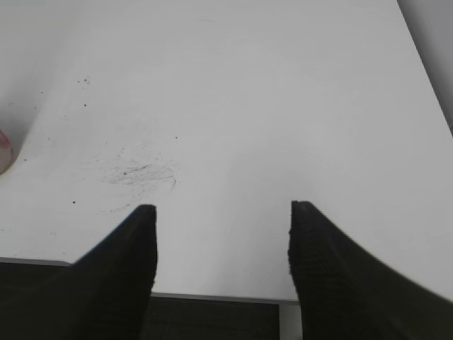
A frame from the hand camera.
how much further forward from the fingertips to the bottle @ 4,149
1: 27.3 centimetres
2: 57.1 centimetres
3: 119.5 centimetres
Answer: 1: 27.3 centimetres
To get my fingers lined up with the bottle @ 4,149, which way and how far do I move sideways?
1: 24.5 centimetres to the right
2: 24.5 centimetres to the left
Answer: 2: 24.5 centimetres to the left
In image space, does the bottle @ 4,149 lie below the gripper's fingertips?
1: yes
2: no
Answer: 2: no
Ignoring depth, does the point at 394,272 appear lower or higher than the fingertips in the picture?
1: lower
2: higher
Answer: 1: lower
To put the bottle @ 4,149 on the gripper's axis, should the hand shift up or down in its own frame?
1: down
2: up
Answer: 1: down
